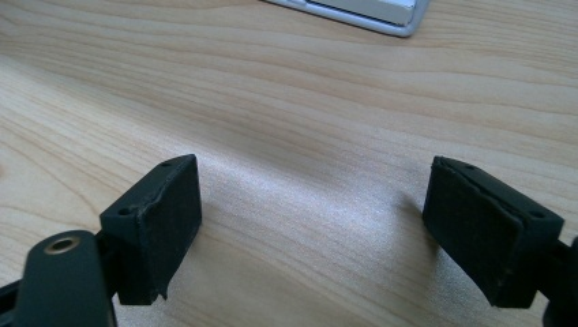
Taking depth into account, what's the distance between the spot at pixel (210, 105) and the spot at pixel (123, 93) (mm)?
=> Around 39 mm, point to point.
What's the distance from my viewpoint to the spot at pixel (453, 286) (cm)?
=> 9.2 cm or so.
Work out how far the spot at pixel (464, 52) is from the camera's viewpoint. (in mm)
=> I'd say 139 mm.
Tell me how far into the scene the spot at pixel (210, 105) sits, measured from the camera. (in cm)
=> Looks like 12.4 cm.
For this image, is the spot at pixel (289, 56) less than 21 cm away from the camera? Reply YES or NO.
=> YES
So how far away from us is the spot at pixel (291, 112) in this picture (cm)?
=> 12.2 cm from the camera.
